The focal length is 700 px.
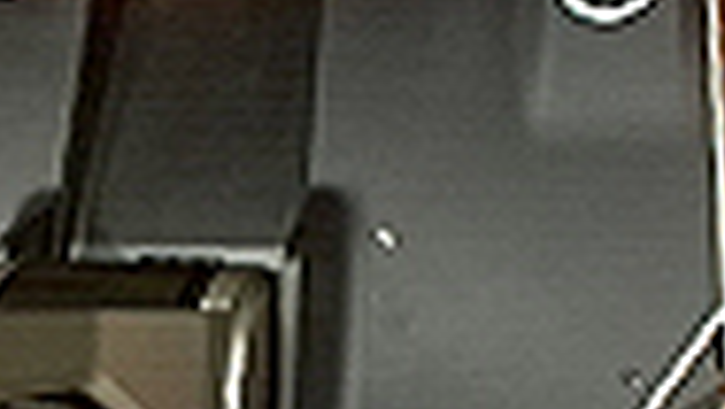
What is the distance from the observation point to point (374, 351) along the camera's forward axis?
401 millimetres

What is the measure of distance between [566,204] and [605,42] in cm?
9.8

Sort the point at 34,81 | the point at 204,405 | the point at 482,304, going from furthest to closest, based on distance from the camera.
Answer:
the point at 34,81 > the point at 482,304 > the point at 204,405

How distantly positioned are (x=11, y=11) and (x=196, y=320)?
0.362m

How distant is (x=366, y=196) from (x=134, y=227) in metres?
0.174

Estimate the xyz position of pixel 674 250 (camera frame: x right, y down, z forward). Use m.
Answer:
(0.163, 0.025, 0.394)

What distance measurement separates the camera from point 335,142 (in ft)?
1.441

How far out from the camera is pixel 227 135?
49.0cm

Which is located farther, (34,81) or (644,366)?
(34,81)

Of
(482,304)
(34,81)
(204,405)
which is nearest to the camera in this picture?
(204,405)

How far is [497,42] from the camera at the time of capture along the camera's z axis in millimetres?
439

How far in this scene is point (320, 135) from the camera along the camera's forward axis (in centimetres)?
44.3

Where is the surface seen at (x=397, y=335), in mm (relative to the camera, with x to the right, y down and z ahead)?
(19, 75, 402)

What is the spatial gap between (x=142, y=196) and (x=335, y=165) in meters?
0.153

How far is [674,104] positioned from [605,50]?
0.159ft

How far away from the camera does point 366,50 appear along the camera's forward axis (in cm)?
45.2

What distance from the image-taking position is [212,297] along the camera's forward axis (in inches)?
13.69

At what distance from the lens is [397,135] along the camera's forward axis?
17.12 inches

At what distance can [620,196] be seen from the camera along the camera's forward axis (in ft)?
1.334

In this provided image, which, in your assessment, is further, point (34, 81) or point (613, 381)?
point (34, 81)

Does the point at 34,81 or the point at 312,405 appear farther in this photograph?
the point at 34,81

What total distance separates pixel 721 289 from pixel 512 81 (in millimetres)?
158

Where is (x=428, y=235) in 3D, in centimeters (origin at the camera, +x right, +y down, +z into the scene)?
(3.7, 1.8, 41.5)
